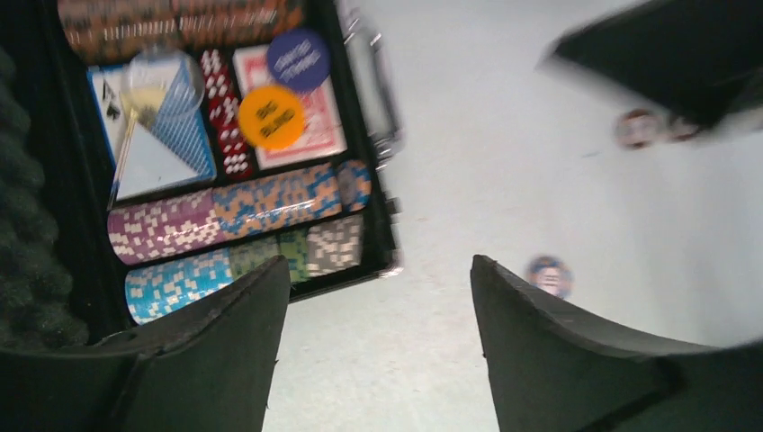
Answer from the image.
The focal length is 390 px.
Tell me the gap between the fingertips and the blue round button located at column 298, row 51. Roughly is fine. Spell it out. twenty-two centimetres
